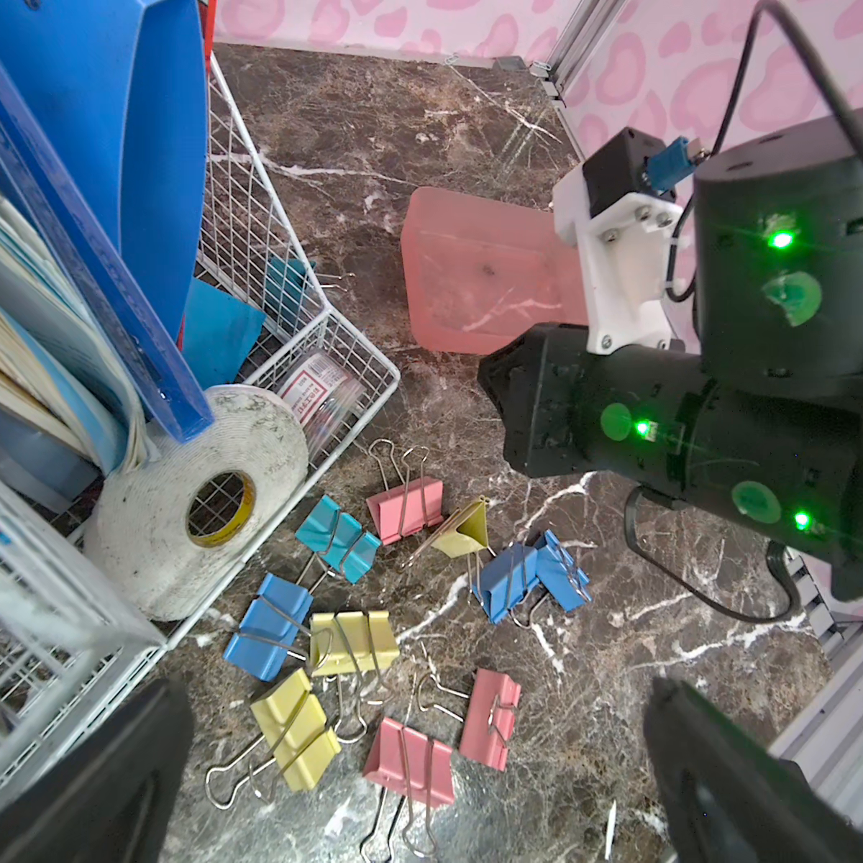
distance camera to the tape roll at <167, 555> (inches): 9.0
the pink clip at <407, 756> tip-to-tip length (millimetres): 55
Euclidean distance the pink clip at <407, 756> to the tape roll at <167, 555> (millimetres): 183
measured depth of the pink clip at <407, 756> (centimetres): 29.3
